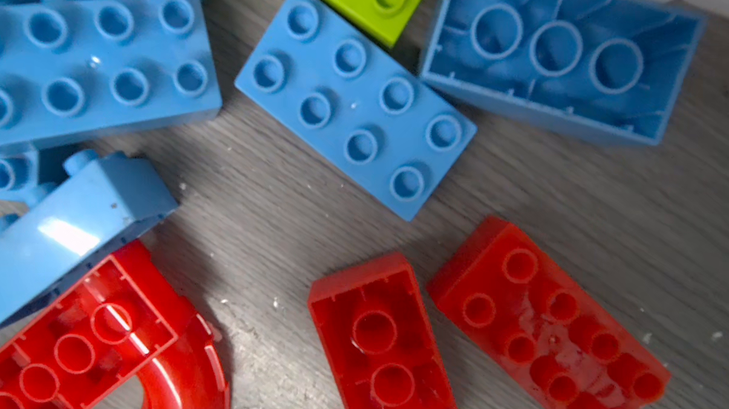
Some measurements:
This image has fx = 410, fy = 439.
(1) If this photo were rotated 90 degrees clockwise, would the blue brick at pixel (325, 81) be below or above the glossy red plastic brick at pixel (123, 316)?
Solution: below
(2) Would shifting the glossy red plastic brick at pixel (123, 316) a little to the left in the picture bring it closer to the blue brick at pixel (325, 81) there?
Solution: no
